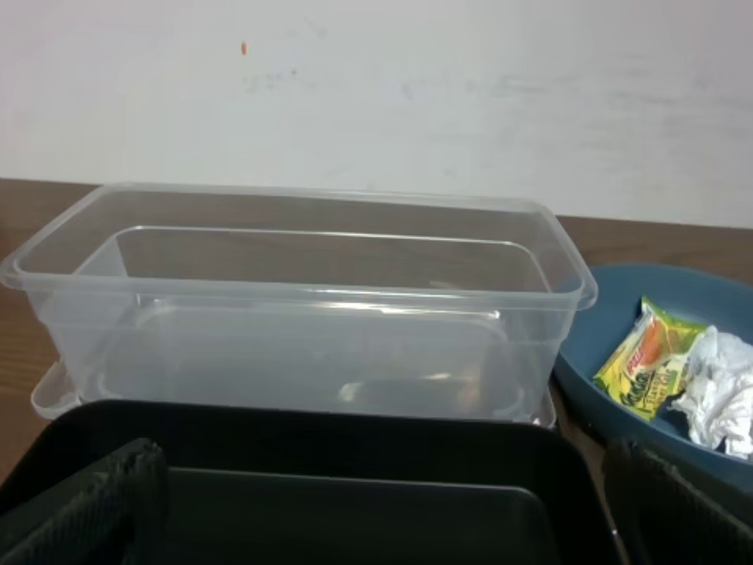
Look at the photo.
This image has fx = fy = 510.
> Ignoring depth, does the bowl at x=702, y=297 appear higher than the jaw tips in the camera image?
yes
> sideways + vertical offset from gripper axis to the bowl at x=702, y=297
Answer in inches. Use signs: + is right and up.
[9.8, -4.4]
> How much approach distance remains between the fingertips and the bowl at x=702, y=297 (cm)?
28.1
